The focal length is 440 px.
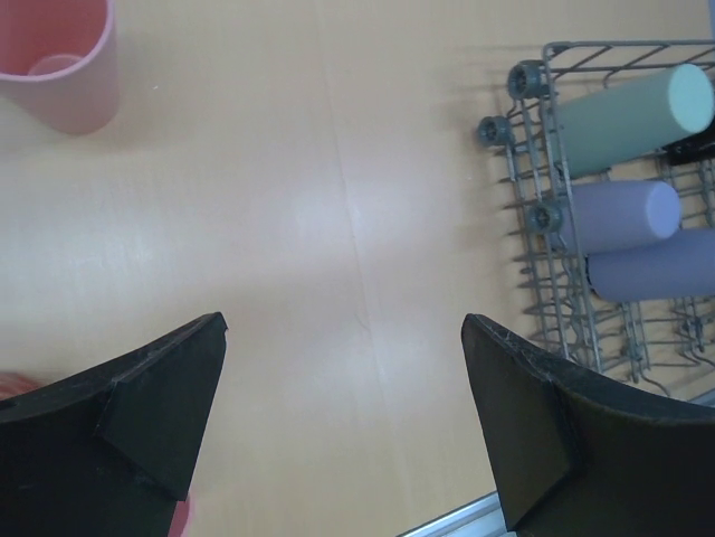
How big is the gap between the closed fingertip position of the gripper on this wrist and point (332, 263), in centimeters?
25.0

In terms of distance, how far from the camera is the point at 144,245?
1.114 ft

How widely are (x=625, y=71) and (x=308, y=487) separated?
0.604 metres

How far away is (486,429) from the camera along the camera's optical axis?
0.127 metres

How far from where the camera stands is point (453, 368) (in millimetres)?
444

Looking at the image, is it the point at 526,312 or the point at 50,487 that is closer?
the point at 50,487

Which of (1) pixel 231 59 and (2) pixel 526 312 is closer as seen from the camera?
(1) pixel 231 59

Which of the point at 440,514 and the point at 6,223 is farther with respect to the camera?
the point at 440,514

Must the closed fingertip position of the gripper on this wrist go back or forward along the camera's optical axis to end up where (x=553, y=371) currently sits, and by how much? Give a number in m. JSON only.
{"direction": "back", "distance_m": 0.057}

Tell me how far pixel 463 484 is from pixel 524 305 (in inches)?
7.85

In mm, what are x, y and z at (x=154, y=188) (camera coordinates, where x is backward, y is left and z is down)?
(-343, 163, -68)

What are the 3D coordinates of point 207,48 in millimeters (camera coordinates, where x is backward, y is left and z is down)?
(-359, 127, -187)

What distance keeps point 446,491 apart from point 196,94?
0.437 metres

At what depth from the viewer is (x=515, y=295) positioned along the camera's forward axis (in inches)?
18.71

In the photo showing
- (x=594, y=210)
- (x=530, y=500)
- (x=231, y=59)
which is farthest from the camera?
(x=594, y=210)

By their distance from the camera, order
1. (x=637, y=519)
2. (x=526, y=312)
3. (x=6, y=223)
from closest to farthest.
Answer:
(x=637, y=519) < (x=6, y=223) < (x=526, y=312)

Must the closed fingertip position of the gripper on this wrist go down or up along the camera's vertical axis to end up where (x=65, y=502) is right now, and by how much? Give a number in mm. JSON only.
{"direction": "down", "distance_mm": 22}

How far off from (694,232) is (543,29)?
27.6 centimetres

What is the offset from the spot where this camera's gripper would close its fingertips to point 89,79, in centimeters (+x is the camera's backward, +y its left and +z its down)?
(-8.7, 14.3, -12.3)

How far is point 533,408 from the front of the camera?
0.303ft

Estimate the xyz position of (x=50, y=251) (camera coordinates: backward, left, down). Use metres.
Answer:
(-0.316, 0.227, -0.017)

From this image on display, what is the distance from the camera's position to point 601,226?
0.419 meters

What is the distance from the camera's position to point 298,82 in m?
0.388

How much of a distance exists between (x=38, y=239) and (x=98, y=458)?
30.4 centimetres

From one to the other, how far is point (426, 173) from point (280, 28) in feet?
0.612

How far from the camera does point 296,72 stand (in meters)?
0.387

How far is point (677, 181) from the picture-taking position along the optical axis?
57.5 centimetres
